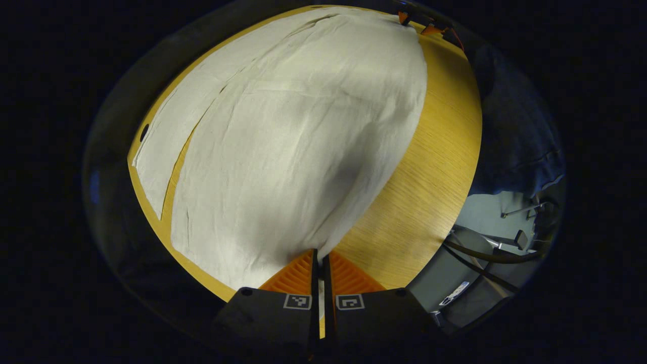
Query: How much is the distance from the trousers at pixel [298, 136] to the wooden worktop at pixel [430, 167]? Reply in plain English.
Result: The trousers at pixel [298, 136] and the wooden worktop at pixel [430, 167] are 5 in apart.
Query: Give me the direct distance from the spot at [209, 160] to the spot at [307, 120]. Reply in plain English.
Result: Taking depth into account, the spot at [209, 160] and the spot at [307, 120] are 4 in apart.
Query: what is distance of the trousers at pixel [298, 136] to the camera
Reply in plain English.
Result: The range from the camera to the trousers at pixel [298, 136] is 5 in.
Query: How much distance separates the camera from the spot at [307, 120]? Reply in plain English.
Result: The camera depth at the spot at [307, 120] is 5 in.
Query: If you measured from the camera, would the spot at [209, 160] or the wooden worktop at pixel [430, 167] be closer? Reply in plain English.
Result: Between the spot at [209, 160] and the wooden worktop at pixel [430, 167], the one that comes first in depth is the wooden worktop at pixel [430, 167].
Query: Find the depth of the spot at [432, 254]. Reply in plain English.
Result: The distance from the camera to the spot at [432, 254] is 4 in.
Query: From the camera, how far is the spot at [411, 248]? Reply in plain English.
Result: The spot at [411, 248] has a depth from the camera of 5 in.
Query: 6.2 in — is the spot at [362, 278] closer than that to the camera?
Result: yes
